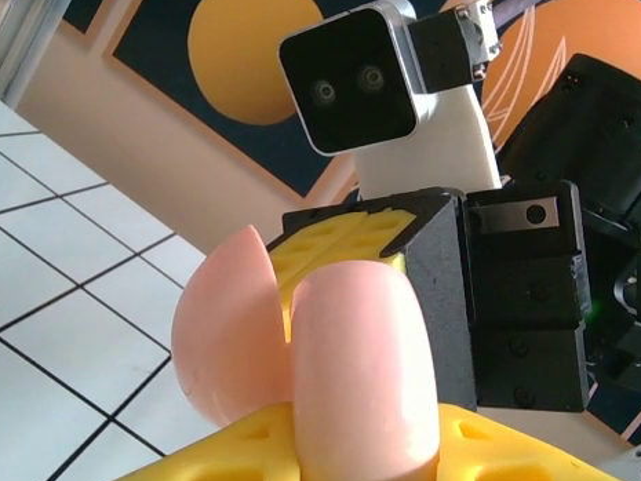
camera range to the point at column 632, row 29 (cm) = 59.6
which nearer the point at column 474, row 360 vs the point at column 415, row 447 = point at column 415, row 447
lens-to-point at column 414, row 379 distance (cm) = 7.1
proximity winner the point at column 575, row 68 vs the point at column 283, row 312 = point at column 283, row 312
